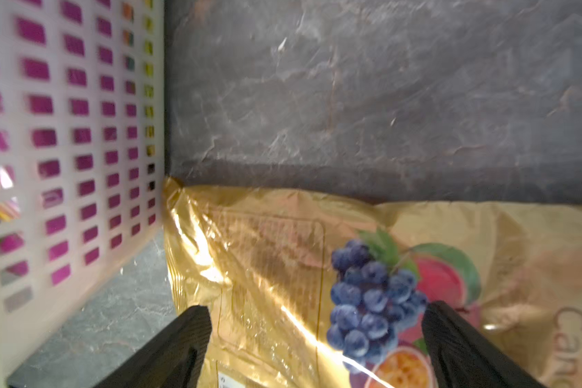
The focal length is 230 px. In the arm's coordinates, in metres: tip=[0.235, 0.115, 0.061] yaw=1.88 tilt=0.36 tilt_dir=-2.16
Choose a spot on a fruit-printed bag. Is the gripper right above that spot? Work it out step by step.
Fruit-printed bag: pixel (315, 273)
Going straight down, the gripper lands at: (326, 294)
Error right in the picture ≈ -0.006 m
Error up in the picture ≈ 0.007 m
Picture right, in the arm's axes = (cos(yaw), sin(yaw)) = (cos(1.88), sin(1.88)) = (-0.304, 0.953)
Picture up, in the arm's axes = (-sin(yaw), cos(yaw)) = (-0.953, -0.304)
Move = error right × picture right + error up × picture up = -0.006 × (-0.304, 0.953) + 0.007 × (-0.953, -0.304) = (-0.005, -0.008) m
New position = tip + move = (0.235, 0.115) + (-0.005, -0.008) = (0.230, 0.107) m
Distance to move = √((-0.005)² + (-0.008)²) = 0.009 m
Lined up (within 0.02 m)? 0.009 < 0.02, so yes
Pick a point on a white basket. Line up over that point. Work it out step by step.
White basket: pixel (77, 110)
Going straight down, the gripper lands at: (326, 294)
Error right in the picture ≈ -0.100 m
Error up in the picture ≈ 0.079 m
Picture right, in the arm's axes = (cos(yaw), sin(yaw)) = (cos(1.88), sin(1.88)) = (-0.304, 0.953)
Picture up, in the arm's axes = (-sin(yaw), cos(yaw)) = (-0.953, -0.304)
Move = error right × picture right + error up × picture up = -0.100 × (-0.304, 0.953) + 0.079 × (-0.953, -0.304) = (-0.045, -0.119) m
New position = tip + move = (0.235, 0.115) + (-0.045, -0.119) = (0.190, -0.004) m
Distance to move = √((-0.045)² + (-0.119)²) = 0.127 m
Already lined up (within 0.02 m)? 0.127 ≥ 0.02, so no
